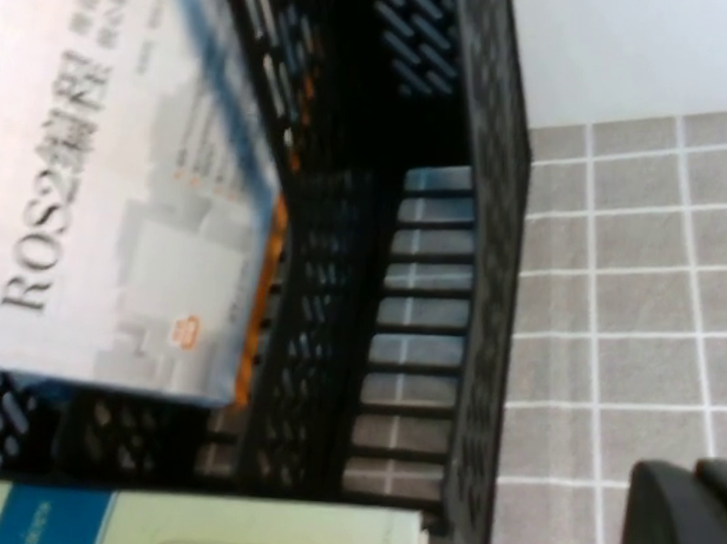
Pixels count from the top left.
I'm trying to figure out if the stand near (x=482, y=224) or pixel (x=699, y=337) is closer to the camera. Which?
the stand near (x=482, y=224)

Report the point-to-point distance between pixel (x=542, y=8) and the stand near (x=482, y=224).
0.185 metres

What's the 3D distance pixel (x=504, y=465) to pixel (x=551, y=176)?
0.186 metres

